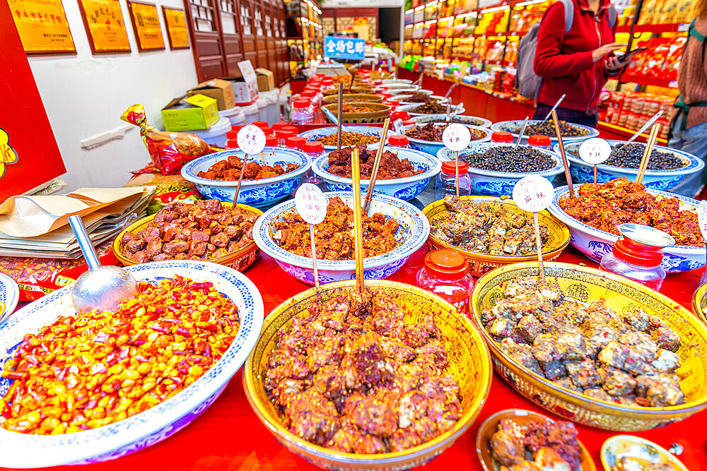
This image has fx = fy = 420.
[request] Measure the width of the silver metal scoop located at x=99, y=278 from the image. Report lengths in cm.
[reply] 10.0 cm
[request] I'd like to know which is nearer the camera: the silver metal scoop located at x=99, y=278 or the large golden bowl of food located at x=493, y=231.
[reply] the silver metal scoop
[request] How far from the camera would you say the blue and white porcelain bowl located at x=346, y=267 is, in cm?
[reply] 83.4 cm
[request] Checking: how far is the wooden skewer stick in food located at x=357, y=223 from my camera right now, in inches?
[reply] 29.5 in
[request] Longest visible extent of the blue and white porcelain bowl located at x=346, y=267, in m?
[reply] 0.363 m
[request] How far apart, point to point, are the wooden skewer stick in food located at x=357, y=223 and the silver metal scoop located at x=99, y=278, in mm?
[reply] 477 mm
